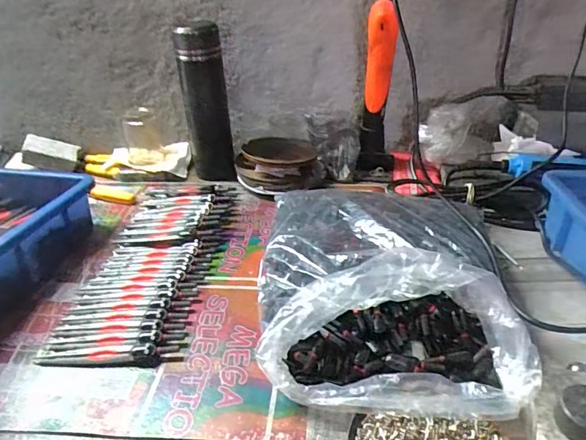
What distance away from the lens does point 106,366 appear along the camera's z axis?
39.9 cm

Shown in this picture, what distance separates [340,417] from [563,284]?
0.974ft

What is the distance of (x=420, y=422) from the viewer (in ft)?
1.084

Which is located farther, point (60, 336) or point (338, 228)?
point (338, 228)

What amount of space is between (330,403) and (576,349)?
0.243 m

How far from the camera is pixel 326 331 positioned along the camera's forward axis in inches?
15.89

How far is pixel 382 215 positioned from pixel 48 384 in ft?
1.185

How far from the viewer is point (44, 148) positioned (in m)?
0.700

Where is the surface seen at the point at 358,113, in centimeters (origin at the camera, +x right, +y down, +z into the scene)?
(10.4, -16.9, 71.2)

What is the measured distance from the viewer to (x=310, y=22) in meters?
0.654

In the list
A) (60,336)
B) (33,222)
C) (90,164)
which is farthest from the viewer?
(90,164)

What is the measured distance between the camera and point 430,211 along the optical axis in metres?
0.513

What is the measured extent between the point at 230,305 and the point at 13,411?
20.4cm

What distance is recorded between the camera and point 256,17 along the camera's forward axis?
652 mm

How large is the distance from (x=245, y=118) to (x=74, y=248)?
32.7 centimetres

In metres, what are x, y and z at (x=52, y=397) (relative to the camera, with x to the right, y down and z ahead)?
(-0.203, 0.150, 0.379)

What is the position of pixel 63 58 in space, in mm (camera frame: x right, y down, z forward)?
(-357, -252, 696)

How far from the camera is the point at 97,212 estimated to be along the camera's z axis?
627 mm

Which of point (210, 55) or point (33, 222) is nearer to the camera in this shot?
point (33, 222)

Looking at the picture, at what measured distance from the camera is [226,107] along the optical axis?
0.675 metres

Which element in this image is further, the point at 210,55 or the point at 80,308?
the point at 210,55

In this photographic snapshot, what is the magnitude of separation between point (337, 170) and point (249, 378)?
0.383 m

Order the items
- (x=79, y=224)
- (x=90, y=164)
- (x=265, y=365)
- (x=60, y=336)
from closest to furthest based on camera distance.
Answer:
(x=265, y=365) → (x=60, y=336) → (x=79, y=224) → (x=90, y=164)
